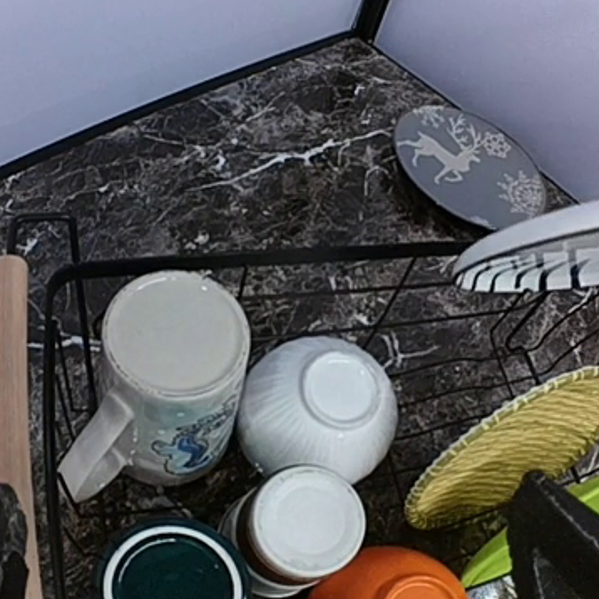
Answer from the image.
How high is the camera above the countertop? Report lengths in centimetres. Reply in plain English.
The camera is at 41.3 cm.
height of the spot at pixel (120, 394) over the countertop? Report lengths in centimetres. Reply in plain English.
Its height is 14.4 cm.
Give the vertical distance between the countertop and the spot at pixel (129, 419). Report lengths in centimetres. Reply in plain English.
Its height is 12.9 cm.
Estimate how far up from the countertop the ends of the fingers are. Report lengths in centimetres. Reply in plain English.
I'd estimate 31.0 cm.
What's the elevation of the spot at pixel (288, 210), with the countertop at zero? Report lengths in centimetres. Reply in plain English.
Its height is 0.0 cm.
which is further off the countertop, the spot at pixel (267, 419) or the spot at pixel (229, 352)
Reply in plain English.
The spot at pixel (229, 352) is higher.
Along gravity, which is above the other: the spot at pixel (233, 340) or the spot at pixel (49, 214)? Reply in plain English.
It's the spot at pixel (233, 340).
